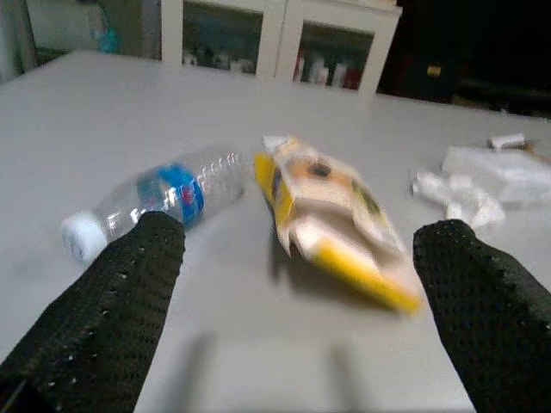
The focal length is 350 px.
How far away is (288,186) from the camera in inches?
9.47

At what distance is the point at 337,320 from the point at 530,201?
34.1 centimetres

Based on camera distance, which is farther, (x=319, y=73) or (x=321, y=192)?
(x=319, y=73)

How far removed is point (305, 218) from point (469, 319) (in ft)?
0.501

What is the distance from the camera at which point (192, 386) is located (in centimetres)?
18.0

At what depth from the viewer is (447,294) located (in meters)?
0.086

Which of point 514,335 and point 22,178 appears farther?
point 22,178

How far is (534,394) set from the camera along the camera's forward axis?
0.061 meters

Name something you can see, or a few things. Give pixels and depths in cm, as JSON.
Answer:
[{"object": "bottle", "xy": [156, 198], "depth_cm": 24.7}]

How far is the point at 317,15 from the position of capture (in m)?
1.010

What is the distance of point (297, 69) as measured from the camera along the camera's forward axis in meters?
1.111

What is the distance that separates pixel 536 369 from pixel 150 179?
24.1 cm

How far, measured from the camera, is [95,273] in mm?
68

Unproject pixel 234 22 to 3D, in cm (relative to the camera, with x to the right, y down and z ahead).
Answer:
(-10.9, -52.5, 101.1)

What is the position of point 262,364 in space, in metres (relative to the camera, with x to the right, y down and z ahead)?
(-0.006, 0.091, 0.197)

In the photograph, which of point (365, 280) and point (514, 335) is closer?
point (514, 335)

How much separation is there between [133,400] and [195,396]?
0.399ft

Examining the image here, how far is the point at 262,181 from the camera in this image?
344 mm
